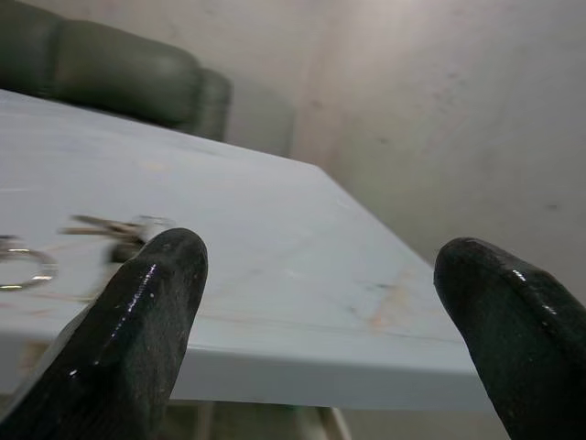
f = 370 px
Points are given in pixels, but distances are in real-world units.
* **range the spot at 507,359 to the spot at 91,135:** 735 mm.
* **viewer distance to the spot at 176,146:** 739 mm.
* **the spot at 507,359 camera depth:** 74 mm.
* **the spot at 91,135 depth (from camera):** 659 mm.
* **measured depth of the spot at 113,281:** 71 mm.
